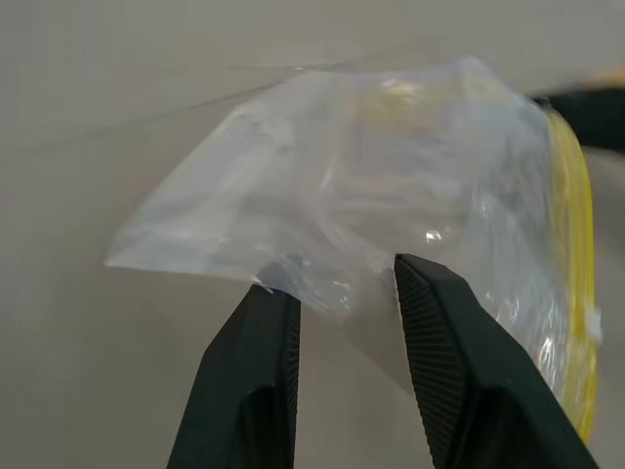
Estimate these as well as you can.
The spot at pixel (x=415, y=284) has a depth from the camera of 3.2 in.
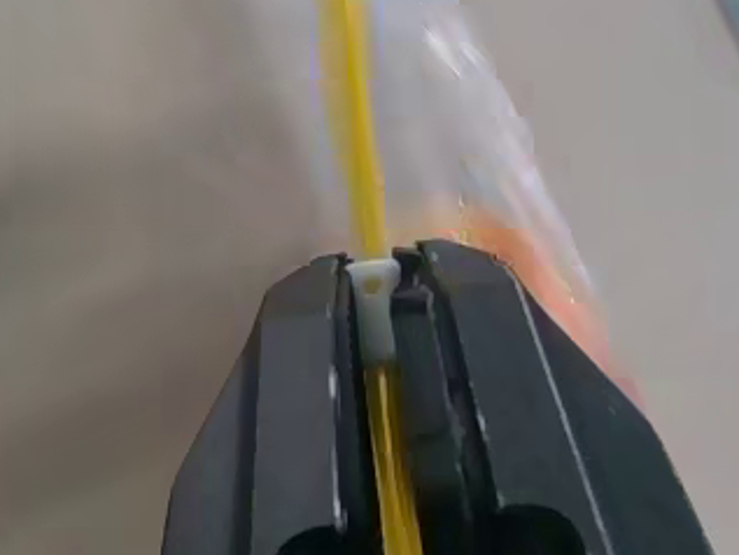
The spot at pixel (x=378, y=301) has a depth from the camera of 3.6 in.
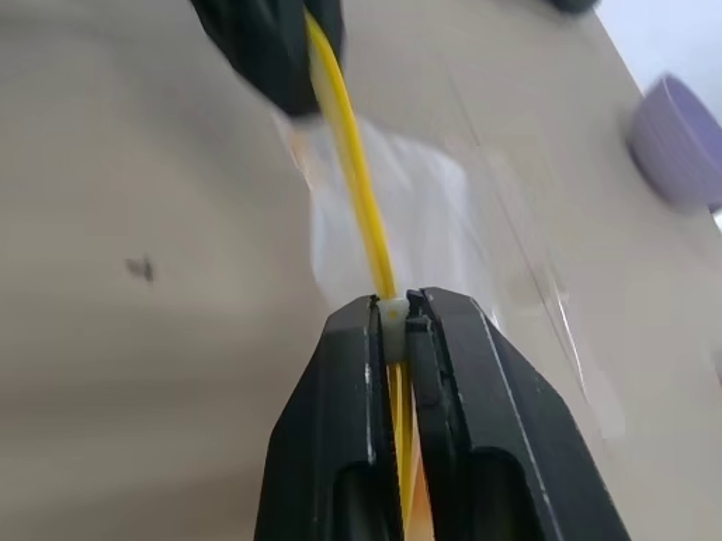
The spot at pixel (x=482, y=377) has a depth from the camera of 2.7 in.
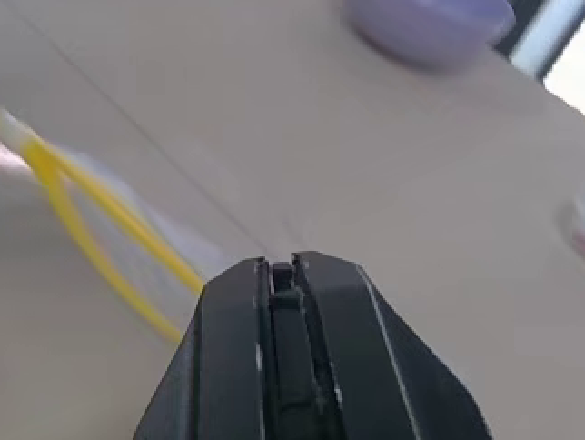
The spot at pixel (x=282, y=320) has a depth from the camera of 3.0 in.
